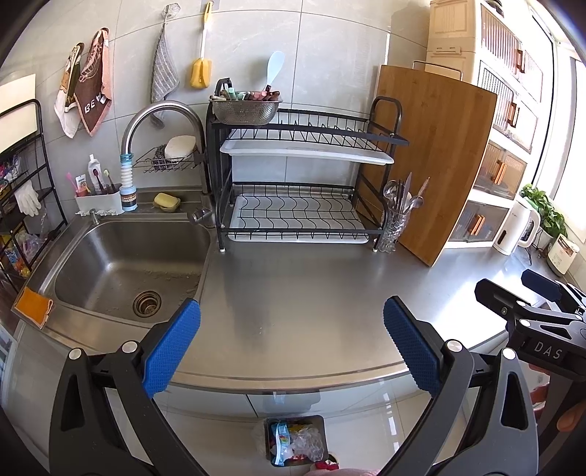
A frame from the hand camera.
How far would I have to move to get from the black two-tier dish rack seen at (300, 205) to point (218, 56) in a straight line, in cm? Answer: about 50.3 cm
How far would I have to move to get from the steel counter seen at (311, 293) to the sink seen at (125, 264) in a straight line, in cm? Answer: about 73.1 cm
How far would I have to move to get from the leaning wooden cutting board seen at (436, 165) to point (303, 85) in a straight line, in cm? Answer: about 41.0 cm
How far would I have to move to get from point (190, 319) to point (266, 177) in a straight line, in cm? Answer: about 63.3 cm
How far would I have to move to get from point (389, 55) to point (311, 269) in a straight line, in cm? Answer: about 65.8 cm
